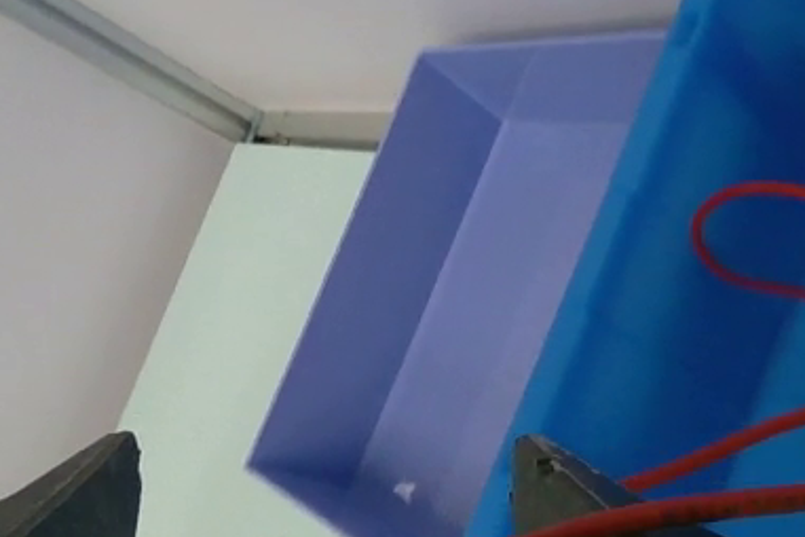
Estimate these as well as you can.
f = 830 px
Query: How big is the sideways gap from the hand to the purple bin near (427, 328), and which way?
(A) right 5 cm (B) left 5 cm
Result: A
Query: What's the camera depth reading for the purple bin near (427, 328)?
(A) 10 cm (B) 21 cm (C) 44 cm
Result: C
